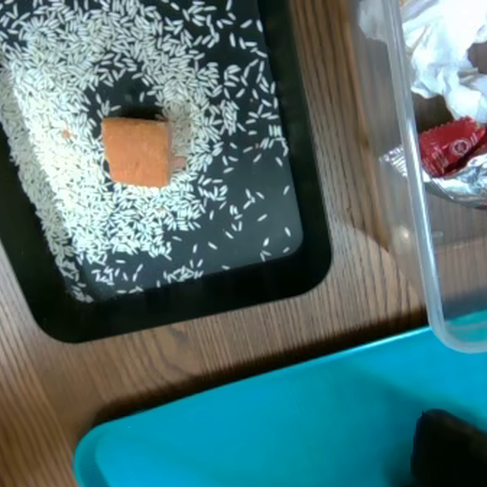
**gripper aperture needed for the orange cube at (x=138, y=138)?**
3.7 centimeters.

